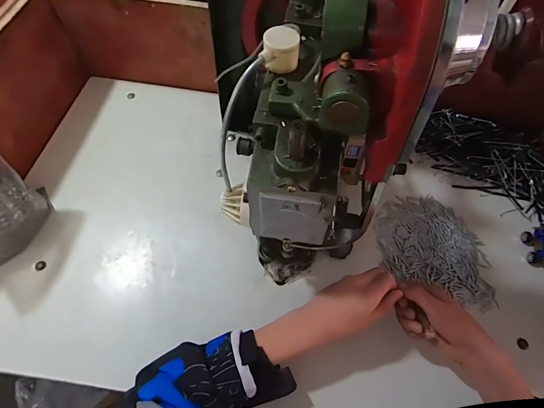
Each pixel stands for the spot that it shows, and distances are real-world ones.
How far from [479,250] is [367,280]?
278 millimetres

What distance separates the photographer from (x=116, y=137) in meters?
0.681

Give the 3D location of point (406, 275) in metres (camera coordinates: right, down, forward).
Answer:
(0.226, 0.119, 0.551)

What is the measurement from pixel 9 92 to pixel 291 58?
0.518 m

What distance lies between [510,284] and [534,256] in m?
0.070

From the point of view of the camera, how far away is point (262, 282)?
1.807 ft

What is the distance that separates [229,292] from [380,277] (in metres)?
0.243

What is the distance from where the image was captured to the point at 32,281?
0.550m

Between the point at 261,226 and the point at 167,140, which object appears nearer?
the point at 261,226

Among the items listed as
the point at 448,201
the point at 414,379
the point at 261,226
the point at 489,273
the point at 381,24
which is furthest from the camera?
the point at 448,201

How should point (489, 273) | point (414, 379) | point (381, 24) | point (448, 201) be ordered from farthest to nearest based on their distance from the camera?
point (448, 201) → point (489, 273) → point (414, 379) → point (381, 24)

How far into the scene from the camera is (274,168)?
0.332 m

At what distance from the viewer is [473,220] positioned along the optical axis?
602 mm

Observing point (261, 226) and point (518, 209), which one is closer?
point (261, 226)

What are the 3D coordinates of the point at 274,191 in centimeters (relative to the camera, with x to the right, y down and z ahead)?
(0.3, -1.3, 33.3)

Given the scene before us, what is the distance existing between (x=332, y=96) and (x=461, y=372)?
0.436 meters

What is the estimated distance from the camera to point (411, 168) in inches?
25.92

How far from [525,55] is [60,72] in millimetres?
782

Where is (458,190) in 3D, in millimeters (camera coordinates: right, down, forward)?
(366, -26, 639)

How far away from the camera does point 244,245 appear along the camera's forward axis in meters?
0.579

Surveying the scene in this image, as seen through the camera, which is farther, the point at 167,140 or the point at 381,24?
the point at 167,140

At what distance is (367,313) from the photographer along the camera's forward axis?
0.412 m

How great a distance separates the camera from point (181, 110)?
0.714m
